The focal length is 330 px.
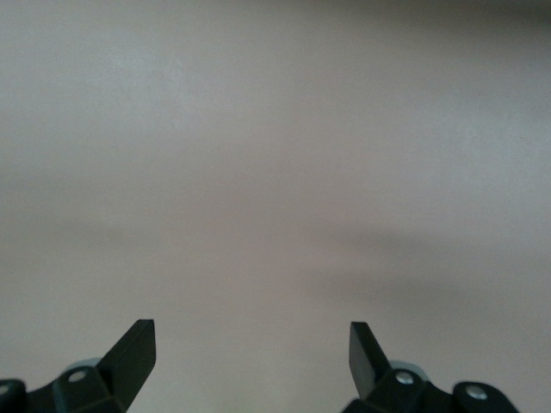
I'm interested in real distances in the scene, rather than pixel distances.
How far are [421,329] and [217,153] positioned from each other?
47.5cm

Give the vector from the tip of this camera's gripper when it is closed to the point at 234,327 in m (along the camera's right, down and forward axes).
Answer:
(-0.068, 0.159, 0.445)

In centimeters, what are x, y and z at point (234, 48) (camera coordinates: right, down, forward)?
(-6.8, -25.2, 52.5)

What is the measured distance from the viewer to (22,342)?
627mm

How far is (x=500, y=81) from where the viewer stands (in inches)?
20.52

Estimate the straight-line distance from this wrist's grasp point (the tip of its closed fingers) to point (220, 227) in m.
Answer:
0.423

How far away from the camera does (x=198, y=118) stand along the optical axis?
54.6 cm

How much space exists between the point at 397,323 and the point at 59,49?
735mm

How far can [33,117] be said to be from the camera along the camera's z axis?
1.815ft

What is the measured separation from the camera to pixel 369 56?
521 millimetres

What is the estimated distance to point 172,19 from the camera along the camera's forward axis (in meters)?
0.520

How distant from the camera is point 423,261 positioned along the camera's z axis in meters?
0.575

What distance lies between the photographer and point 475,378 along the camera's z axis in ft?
1.986

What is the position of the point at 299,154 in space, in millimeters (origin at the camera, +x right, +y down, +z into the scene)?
(35, -88, 551)

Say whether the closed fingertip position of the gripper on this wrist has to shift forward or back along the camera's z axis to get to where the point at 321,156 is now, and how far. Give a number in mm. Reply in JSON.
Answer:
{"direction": "forward", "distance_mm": 386}

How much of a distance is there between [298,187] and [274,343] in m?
0.293

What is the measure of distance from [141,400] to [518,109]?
0.849m

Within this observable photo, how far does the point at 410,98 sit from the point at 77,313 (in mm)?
696

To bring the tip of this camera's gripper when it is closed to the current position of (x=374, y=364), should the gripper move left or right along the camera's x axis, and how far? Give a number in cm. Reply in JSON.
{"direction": "right", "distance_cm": 4.4}

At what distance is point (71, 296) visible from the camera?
0.608m

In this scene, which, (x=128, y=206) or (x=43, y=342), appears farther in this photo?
(x=43, y=342)

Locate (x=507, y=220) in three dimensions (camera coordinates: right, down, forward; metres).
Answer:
(0.388, 0.022, 0.558)

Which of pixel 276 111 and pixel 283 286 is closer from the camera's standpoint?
pixel 276 111

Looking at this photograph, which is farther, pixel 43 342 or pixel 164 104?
pixel 43 342

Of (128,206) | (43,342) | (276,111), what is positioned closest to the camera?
(276,111)

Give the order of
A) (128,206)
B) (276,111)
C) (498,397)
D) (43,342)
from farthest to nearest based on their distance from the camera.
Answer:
(43,342), (128,206), (276,111), (498,397)

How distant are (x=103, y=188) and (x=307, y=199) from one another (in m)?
0.351
